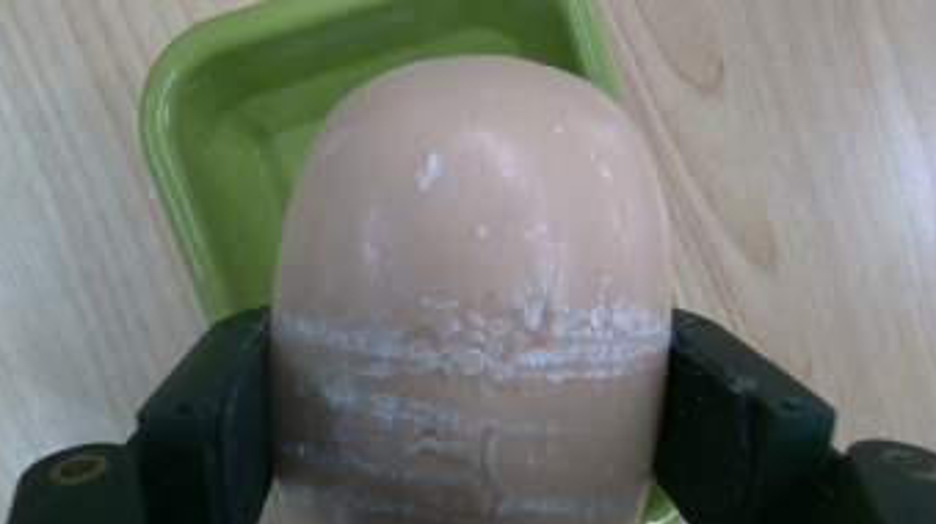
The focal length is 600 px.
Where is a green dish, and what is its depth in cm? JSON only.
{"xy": [252, 75], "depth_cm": 12.4}
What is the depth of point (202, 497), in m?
0.068
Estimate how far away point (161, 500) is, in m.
0.068
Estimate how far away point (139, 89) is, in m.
0.144
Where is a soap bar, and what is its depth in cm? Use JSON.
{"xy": [470, 299], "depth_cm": 7.3}
